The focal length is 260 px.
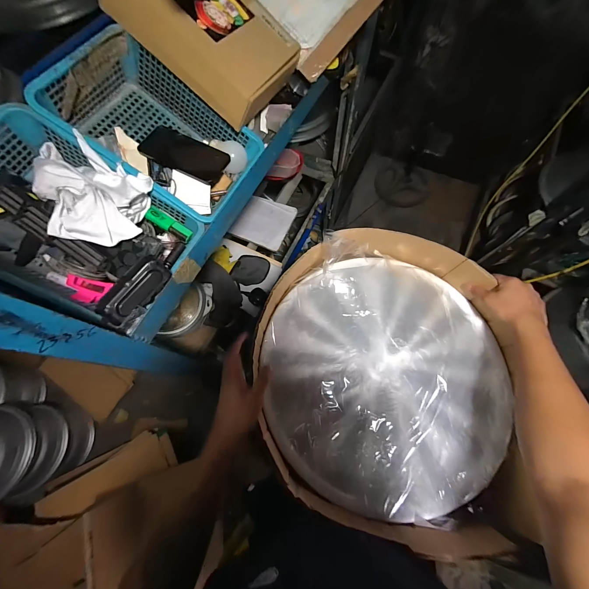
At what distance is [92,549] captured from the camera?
34.50 inches

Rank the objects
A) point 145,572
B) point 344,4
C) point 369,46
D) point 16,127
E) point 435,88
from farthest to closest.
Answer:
point 435,88
point 369,46
point 344,4
point 16,127
point 145,572

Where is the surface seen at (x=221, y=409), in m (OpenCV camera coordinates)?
(-0.114, 0.181, 0.405)

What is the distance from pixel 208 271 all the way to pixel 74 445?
1379mm

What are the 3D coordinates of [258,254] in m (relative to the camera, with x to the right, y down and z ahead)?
(-0.146, -0.162, 1.052)

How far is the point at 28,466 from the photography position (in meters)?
1.149

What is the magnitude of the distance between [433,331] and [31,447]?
1.700 meters

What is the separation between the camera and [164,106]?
525 mm

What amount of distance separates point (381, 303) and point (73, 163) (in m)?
0.636

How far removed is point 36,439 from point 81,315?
1.370 m

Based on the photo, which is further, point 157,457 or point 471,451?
point 157,457

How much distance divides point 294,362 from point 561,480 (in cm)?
40.9

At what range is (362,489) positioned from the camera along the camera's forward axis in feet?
1.547

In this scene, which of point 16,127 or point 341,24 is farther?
point 341,24

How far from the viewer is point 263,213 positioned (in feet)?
3.638

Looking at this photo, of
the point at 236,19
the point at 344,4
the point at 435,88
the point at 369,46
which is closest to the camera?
the point at 236,19

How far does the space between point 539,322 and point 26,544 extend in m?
1.832

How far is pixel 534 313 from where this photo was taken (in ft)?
1.454

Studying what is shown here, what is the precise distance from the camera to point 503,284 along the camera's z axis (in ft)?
1.649

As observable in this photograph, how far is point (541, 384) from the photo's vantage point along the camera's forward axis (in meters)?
0.373

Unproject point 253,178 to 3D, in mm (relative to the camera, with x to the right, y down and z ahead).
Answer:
(-78, -221, 493)

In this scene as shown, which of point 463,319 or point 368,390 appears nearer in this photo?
point 368,390

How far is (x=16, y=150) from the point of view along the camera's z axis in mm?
393
